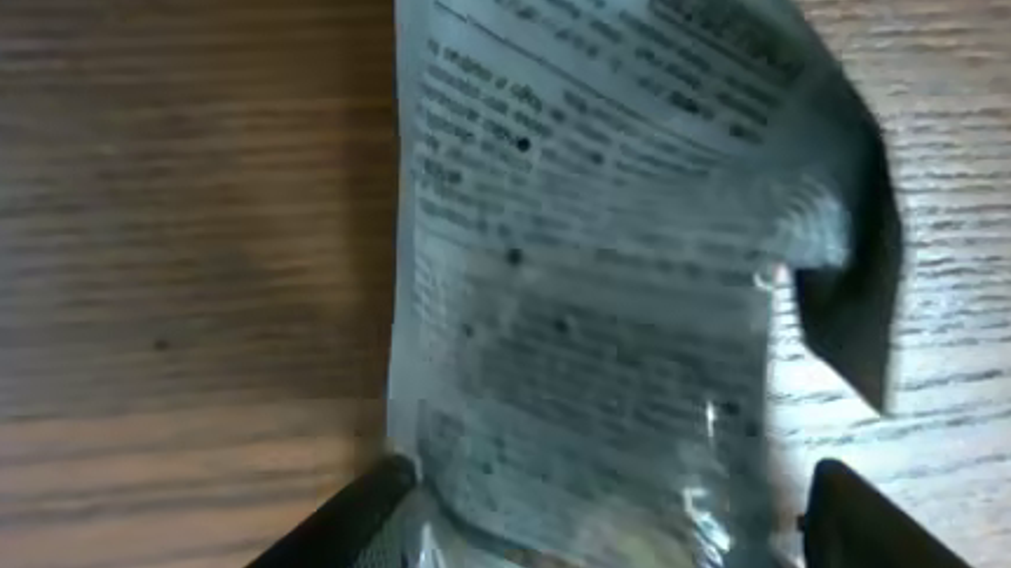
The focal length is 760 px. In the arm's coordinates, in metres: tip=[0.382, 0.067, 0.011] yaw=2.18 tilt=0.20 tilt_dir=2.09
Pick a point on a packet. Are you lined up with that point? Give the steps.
Packet: at (596, 245)
Spot straight below the gripper: (585, 407)
Error right in the picture ≈ 0.000 m
Error up in the picture ≈ 0.033 m
Picture right, in the arm's axes = (cos(yaw), sin(yaw)) = (cos(2.18), sin(2.18)) = (-0.572, 0.820)
Picture up, in the arm's axes = (-sin(yaw), cos(yaw)) = (-0.820, -0.572)
Move = error right · picture right + error up · picture up = 0.000 · (-0.572, 0.820) + 0.033 · (-0.820, -0.572) = (-0.027, -0.019) m
New position = tip + move = (0.382, 0.067) + (-0.027, -0.019) = (0.355, 0.048) m
Distance to move = √((-0.027)² + (-0.019)²) = 0.033 m
Lined up (within 0.02 m)? 0.033 ≥ 0.02, so no
